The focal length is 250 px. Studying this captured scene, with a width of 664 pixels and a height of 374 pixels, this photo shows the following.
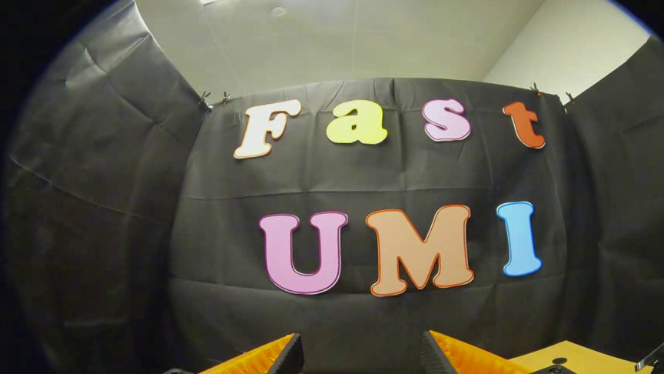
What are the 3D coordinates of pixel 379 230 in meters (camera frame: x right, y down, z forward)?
(0.138, 0.144, 0.692)

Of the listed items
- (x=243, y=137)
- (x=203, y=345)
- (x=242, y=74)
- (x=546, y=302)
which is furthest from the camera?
(x=242, y=74)

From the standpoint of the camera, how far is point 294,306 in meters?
0.671

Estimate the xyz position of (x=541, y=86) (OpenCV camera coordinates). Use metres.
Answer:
(1.348, -0.858, 1.053)

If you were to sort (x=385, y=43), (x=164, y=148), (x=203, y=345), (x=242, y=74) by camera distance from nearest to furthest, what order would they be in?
(x=203, y=345), (x=164, y=148), (x=385, y=43), (x=242, y=74)

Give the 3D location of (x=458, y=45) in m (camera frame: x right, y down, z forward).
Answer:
(1.056, -1.530, 1.644)

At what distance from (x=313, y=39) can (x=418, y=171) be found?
186.6 centimetres

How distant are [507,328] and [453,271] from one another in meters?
0.314

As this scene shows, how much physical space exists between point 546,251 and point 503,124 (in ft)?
1.871

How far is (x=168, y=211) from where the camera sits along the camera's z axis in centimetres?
84.3

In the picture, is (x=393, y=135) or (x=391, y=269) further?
(x=393, y=135)

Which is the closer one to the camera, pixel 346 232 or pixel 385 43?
pixel 346 232

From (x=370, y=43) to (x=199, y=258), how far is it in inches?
86.28

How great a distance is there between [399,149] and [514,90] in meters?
0.707

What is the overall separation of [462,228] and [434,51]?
2.025 meters

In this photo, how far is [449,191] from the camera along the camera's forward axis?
0.707m

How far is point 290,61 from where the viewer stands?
2074 millimetres

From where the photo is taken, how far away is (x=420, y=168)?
0.771m

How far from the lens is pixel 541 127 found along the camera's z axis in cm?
70.5

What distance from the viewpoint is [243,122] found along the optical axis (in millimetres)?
1071

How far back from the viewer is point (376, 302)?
0.624 m

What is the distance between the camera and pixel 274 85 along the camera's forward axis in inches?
93.74

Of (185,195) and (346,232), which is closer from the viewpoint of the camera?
(346,232)
